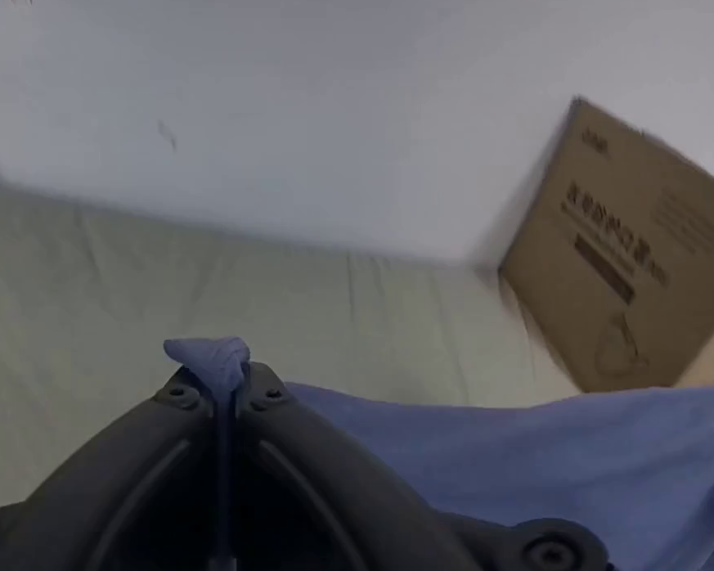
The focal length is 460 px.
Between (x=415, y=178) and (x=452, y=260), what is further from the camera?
(x=452, y=260)

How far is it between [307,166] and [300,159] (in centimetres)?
2.3

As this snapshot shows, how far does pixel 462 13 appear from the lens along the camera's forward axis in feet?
2.743

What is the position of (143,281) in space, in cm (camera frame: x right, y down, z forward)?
(-35.2, 0.3, 72.4)

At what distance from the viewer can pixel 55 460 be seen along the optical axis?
435 mm

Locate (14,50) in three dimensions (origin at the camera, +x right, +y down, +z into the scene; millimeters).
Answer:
(-628, -419, 613)

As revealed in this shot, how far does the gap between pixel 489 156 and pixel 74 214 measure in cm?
93.6

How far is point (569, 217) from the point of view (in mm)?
1081

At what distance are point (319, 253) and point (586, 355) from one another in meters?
0.645

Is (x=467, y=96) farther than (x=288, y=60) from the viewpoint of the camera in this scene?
Yes

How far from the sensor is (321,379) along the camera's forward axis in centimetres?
72.3

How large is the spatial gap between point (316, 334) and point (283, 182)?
34.9 centimetres

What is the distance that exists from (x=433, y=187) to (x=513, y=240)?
333 mm

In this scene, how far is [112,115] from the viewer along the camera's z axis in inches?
29.92

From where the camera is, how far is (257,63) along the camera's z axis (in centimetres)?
78.4

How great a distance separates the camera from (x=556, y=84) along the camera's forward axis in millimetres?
1010

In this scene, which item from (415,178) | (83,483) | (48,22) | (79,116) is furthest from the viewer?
(415,178)

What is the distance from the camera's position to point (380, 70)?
865 millimetres

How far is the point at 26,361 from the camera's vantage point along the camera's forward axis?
1.658 ft

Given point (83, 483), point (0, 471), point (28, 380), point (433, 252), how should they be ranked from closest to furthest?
point (83, 483)
point (0, 471)
point (28, 380)
point (433, 252)

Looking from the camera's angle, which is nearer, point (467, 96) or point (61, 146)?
point (61, 146)

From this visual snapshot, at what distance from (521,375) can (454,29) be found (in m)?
0.707

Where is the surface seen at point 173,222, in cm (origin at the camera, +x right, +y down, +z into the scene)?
(-37.6, -12.4, 90.1)
